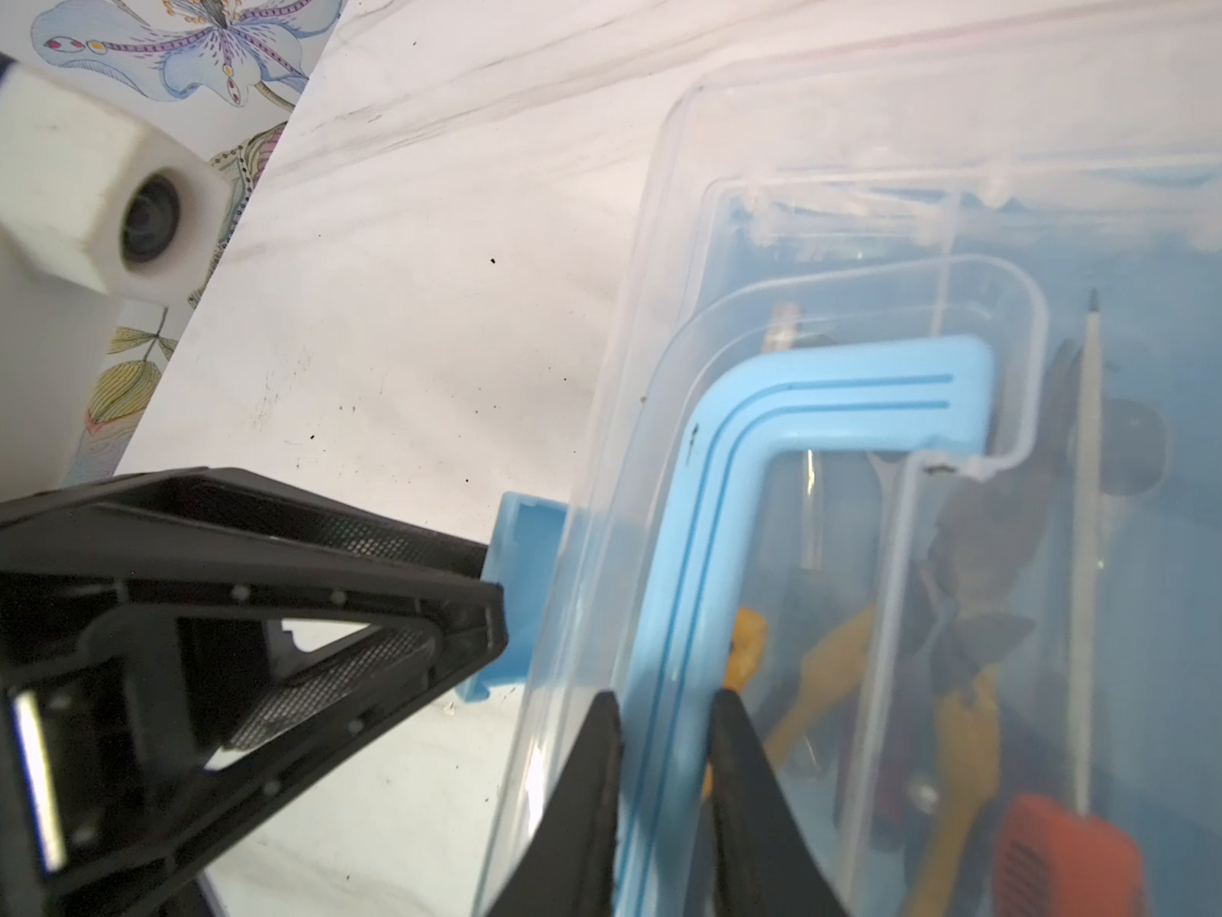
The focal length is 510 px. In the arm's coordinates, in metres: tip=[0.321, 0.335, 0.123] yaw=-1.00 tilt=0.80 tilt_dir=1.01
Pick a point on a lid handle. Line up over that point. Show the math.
Lid handle: pixel (740, 452)
Spot straight below the gripper: (655, 726)
Gap right in the image: about 0.016 m
Gap up in the image: about 0.048 m
Image right, in the arm's axes = (cos(yaw), sin(yaw)) = (cos(-1.00), sin(-1.00)) = (0.540, -0.841)
Image up, in the arm's axes = (-sin(yaw), cos(yaw)) = (0.841, 0.540)
Move = gap right * image right + gap up * image up = 0.016 * (0.540, -0.841) + 0.048 * (0.841, 0.540) = (0.049, 0.012) m
New position = tip + move = (0.321, 0.335) + (0.049, 0.012) = (0.370, 0.347) m
Length of the move = sqrt(0.049^2 + 0.012^2) = 0.050 m
Already lined up (within 0.02 m)? 0.050 >= 0.02, so no
